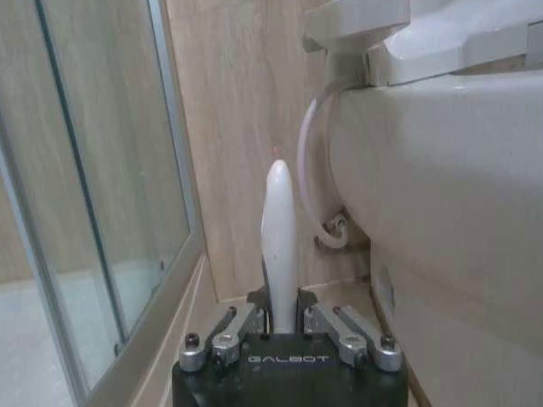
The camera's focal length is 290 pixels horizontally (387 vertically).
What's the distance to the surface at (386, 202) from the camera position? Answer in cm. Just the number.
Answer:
40
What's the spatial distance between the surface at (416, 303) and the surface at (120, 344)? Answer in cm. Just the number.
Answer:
51
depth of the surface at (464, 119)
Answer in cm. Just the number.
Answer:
26
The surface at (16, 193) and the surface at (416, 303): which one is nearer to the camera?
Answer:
surface at (16, 193)
